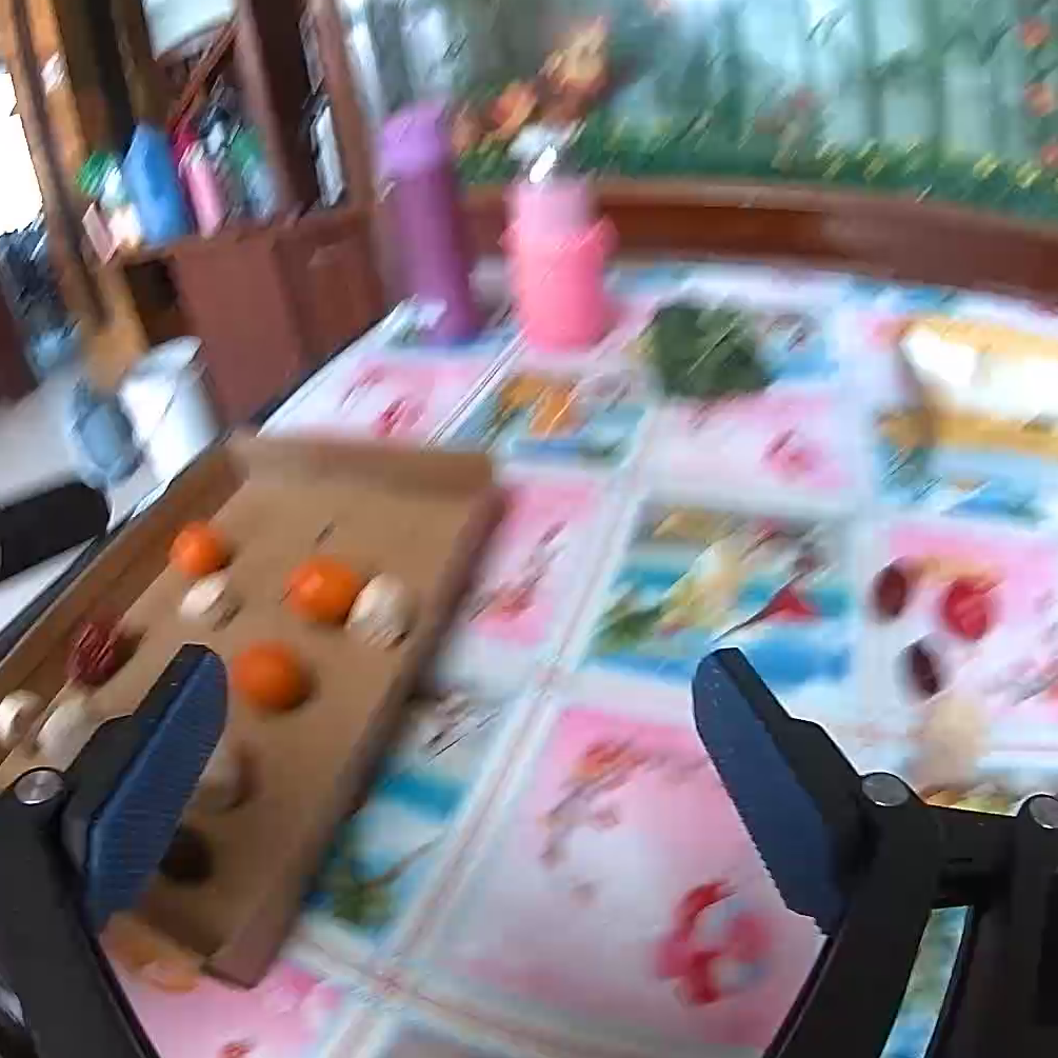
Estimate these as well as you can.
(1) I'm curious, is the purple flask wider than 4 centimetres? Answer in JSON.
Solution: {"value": true}
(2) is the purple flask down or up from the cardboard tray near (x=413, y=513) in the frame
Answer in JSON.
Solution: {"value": "up"}
